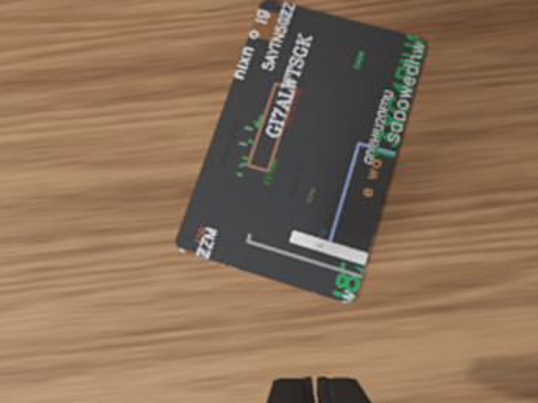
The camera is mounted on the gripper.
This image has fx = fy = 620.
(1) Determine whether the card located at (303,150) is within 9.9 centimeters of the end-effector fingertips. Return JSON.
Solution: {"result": true}
